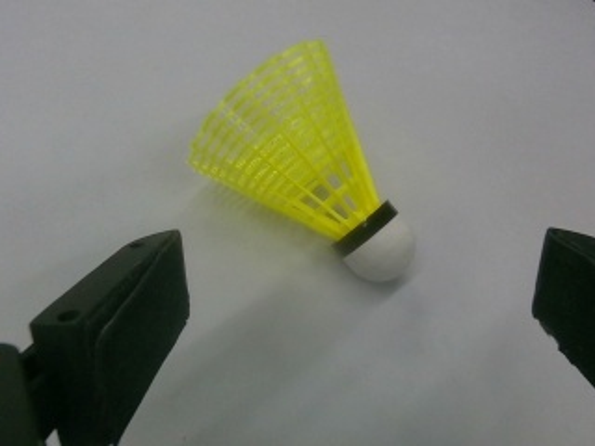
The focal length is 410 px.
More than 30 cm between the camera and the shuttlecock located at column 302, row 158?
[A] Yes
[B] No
[B] No
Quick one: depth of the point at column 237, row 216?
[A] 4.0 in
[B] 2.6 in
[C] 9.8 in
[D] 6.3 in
[D] 6.3 in
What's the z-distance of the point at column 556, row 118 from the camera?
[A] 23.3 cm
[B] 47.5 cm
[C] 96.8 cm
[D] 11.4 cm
[A] 23.3 cm
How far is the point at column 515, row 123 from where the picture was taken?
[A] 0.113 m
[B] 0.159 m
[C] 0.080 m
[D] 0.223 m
[D] 0.223 m
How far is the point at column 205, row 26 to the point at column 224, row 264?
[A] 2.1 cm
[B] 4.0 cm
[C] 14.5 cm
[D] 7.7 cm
[C] 14.5 cm
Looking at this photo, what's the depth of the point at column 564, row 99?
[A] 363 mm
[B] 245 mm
[B] 245 mm
